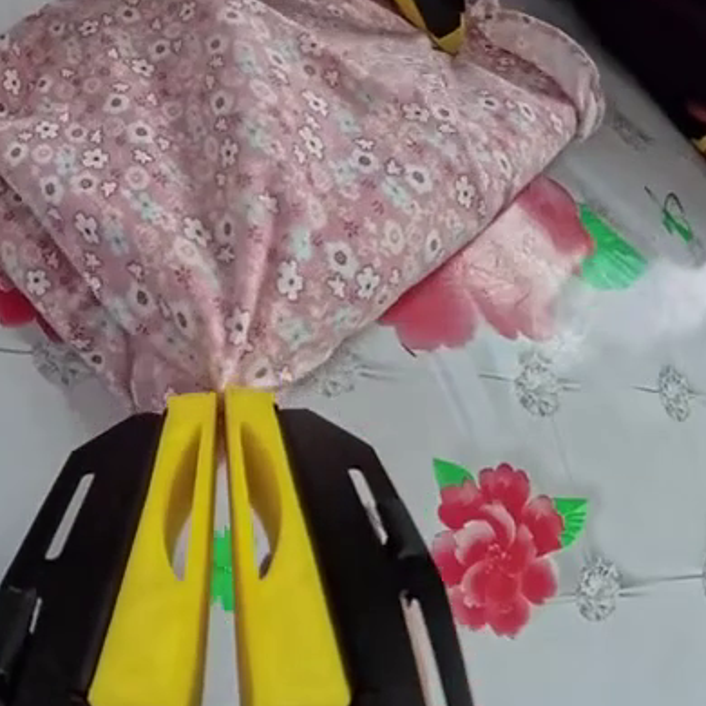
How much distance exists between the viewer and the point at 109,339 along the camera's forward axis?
0.585 feet

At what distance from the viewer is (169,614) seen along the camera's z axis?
6.3cm

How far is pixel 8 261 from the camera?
179 mm

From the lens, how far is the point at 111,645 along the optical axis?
5.6 centimetres

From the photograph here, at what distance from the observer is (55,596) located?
0.060 metres

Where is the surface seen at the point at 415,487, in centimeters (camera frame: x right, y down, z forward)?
(2.7, 5.4, 20.6)

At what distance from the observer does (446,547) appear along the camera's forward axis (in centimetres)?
20.4

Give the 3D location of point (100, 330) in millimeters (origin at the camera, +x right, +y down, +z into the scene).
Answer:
(-96, -10, 179)

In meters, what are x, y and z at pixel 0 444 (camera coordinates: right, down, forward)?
(-0.134, 0.034, 0.161)

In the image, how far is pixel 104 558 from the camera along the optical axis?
0.224 feet

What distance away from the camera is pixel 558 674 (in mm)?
194

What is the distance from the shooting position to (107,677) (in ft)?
0.170

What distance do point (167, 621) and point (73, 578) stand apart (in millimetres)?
17
